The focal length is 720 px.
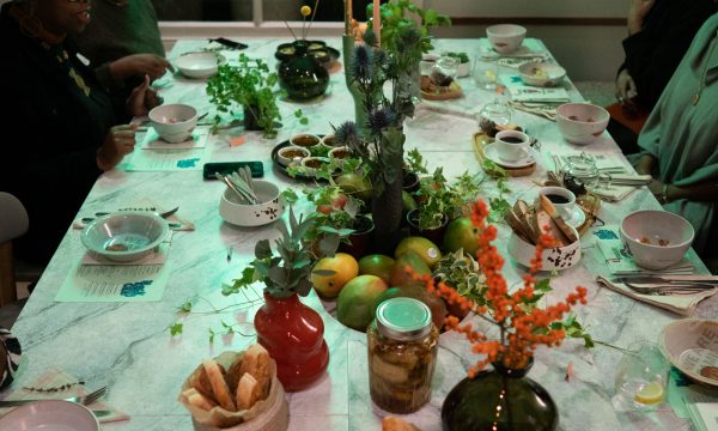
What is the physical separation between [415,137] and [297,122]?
1.33 ft

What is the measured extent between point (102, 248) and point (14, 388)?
0.45 meters

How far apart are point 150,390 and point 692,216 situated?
5.42 feet

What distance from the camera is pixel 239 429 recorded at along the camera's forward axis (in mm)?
1098

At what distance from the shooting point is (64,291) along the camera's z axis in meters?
1.58

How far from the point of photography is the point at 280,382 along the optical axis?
1274 millimetres

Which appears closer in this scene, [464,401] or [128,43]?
[464,401]

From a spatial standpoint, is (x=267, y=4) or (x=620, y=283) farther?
(x=267, y=4)

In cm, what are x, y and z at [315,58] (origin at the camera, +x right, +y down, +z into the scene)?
(-16, -58, 264)

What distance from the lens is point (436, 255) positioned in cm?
158

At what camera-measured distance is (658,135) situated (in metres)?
2.56

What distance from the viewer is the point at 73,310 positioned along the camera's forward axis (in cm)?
152

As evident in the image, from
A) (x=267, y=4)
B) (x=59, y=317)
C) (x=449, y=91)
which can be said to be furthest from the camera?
(x=267, y=4)

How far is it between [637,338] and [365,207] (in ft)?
2.18

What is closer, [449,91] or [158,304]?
[158,304]

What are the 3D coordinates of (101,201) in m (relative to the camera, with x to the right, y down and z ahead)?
(-0.70, -0.04, 1.95)

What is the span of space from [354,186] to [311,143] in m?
0.52

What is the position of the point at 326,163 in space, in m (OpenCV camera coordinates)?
(-0.09, -0.14, 1.97)

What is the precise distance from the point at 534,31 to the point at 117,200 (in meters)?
2.87

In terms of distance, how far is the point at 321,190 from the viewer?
1.81 meters

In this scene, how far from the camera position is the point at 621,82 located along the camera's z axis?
3047mm

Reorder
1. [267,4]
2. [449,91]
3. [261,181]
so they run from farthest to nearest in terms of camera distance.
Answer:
[267,4]
[449,91]
[261,181]

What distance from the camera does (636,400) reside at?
1.26 m
